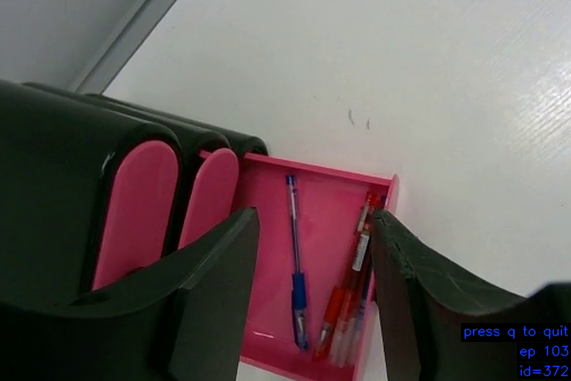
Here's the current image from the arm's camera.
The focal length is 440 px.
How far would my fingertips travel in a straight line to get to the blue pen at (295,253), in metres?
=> 0.232
